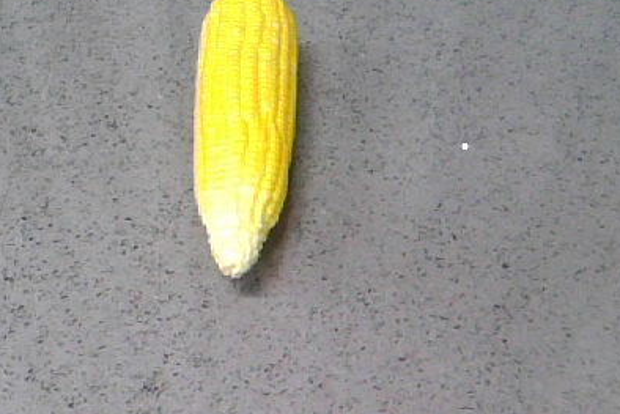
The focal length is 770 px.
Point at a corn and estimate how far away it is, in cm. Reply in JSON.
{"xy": [246, 84], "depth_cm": 36.1}
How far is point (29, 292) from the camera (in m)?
0.342
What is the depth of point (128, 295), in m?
0.341
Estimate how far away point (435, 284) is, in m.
0.347
